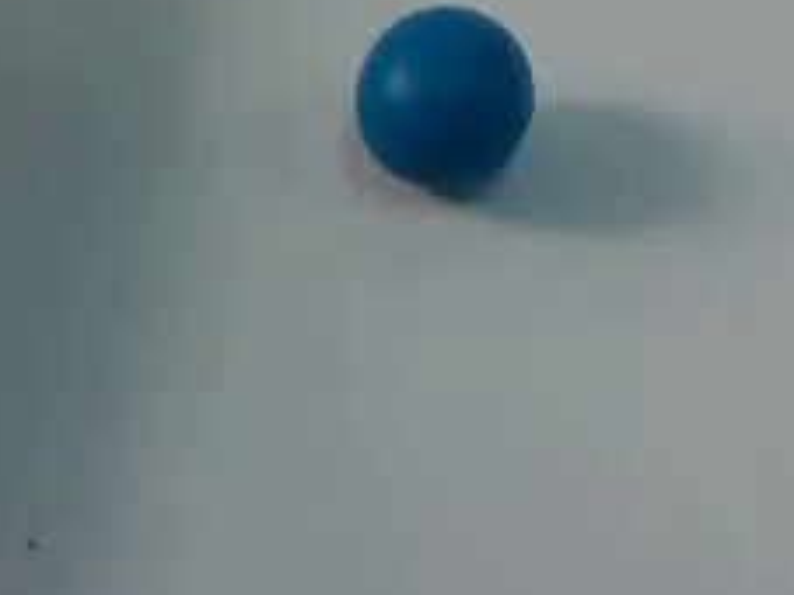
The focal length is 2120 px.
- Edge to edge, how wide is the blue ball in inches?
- 1.5 inches
